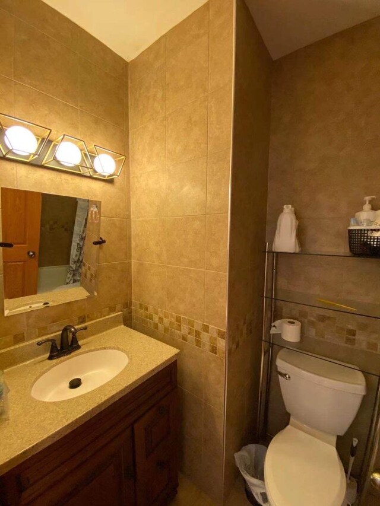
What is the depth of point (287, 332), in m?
1.262
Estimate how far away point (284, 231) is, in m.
1.199
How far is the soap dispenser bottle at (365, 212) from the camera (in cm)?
100.0
